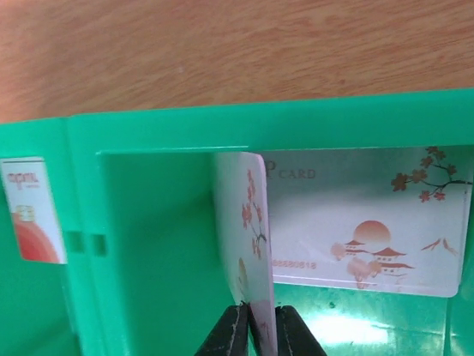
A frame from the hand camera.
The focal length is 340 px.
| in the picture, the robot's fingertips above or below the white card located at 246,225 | Below. |
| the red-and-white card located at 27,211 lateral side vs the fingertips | Left. |
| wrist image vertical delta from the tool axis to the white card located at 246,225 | Up: 3 centimeters. |
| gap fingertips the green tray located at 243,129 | 6 centimeters. |
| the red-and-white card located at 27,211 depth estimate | 18 centimeters. |
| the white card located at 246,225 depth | 9 centimeters. |
